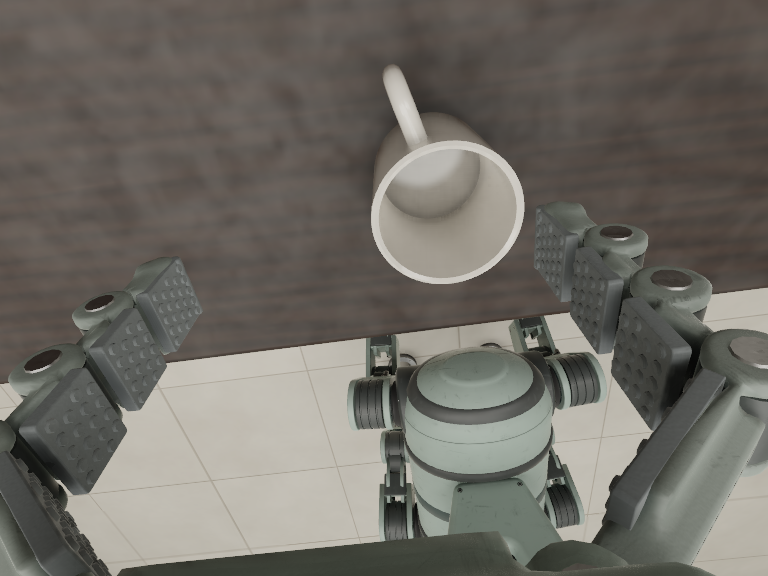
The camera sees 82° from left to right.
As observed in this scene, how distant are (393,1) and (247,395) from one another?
1.422 metres

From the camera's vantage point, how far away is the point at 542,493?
819 mm

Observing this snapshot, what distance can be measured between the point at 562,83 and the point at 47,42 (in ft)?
1.052

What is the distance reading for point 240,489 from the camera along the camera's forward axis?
1763 millimetres

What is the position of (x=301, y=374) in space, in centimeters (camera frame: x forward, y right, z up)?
(145.0, -27.1, -28.4)

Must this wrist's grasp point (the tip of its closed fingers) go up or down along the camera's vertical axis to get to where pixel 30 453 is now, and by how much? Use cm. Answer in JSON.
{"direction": "down", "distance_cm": 4.3}

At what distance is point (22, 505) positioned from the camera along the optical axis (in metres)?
0.071

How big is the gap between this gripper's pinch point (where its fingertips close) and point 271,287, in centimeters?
23.0

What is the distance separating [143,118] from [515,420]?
619 mm

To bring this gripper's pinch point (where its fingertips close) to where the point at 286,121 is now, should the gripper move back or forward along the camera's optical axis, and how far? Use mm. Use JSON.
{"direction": "forward", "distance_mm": 146}

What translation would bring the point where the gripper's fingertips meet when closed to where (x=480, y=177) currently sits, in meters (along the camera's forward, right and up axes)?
(0.159, 0.075, 0.068)

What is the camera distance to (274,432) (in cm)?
159.3

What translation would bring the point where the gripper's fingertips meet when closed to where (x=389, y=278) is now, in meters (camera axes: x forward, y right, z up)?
(0.212, 0.013, -0.002)

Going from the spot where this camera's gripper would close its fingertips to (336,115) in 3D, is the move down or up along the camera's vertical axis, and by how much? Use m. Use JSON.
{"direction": "up", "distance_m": 0.105}

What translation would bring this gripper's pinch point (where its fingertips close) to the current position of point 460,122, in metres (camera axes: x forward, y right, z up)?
(0.123, 0.055, 0.093)

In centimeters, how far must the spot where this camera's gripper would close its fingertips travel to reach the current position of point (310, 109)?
18.3

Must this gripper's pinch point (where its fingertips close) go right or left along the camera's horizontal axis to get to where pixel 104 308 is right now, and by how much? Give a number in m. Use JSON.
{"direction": "left", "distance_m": 0.068}

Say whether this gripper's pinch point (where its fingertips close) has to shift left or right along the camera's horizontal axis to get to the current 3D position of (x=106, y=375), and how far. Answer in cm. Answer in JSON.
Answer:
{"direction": "left", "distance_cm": 6.1}

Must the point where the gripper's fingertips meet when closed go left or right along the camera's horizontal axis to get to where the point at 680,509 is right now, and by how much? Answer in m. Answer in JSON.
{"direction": "right", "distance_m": 0.049}

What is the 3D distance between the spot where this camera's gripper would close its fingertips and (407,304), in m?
0.228
